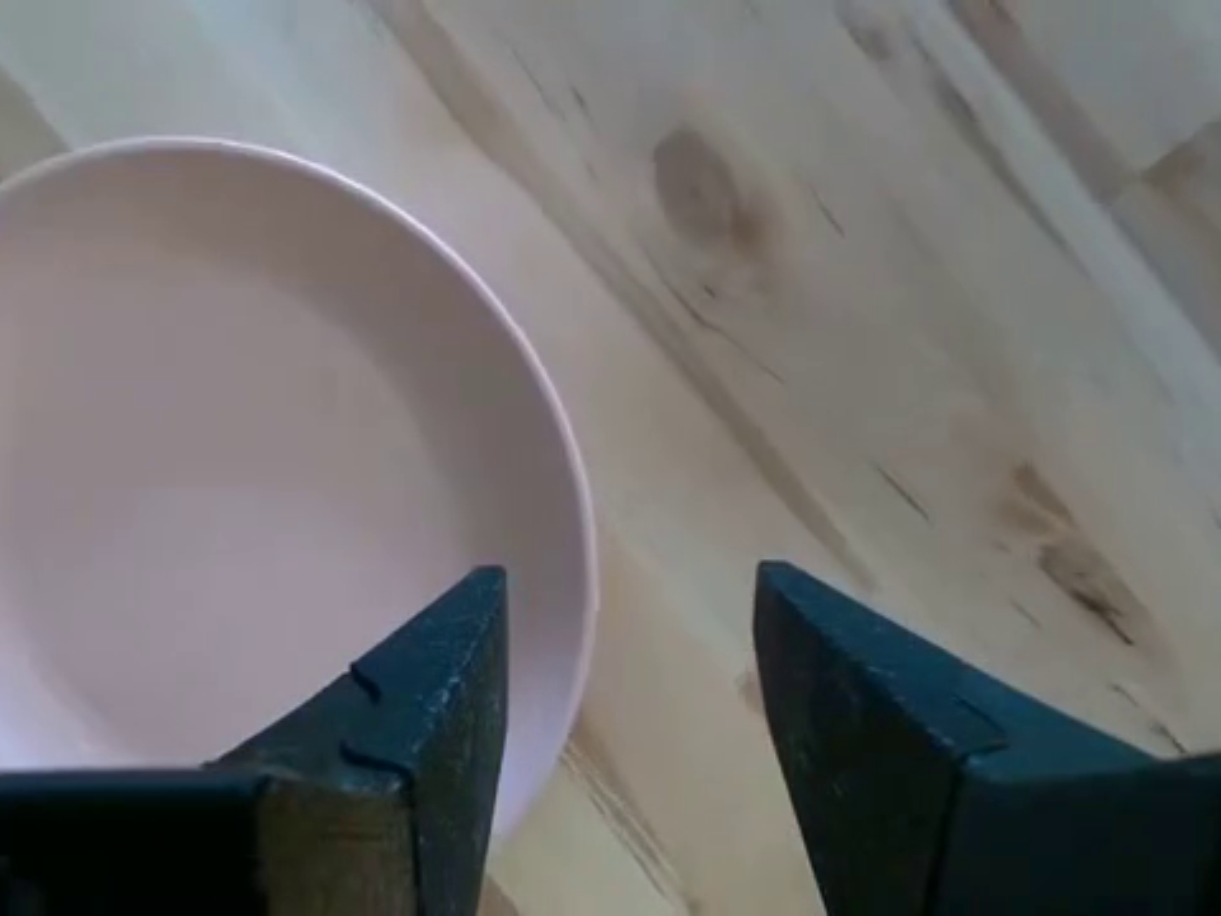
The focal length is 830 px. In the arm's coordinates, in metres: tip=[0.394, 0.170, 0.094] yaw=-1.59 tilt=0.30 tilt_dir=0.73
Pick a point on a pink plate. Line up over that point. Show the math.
Pink plate: at (212, 433)
Where the gripper would land: (682, 480)
Gap right in the image ≈ -0.122 m
Gap up in the image ≈ 0.010 m
Image right, in the arm's axes = (cos(yaw), sin(yaw)) = (cos(-1.59), sin(-1.59)) = (-0.019, -1.000)
Image up, in the arm's axes = (-sin(yaw), cos(yaw)) = (1.000, -0.019)
Move = gap right × image right + gap up × image up = -0.122 × (-0.019, -1.000) + 0.010 × (1.000, -0.019) = (0.012, 0.122) m
New position = tip + move = (0.394, 0.170) + (0.012, 0.122) = (0.406, 0.292) m
Length of the move = √(0.012² + 0.122²) = 0.123 m
Already lined up (within 0.02 m)? 0.123 ≥ 0.02, so no
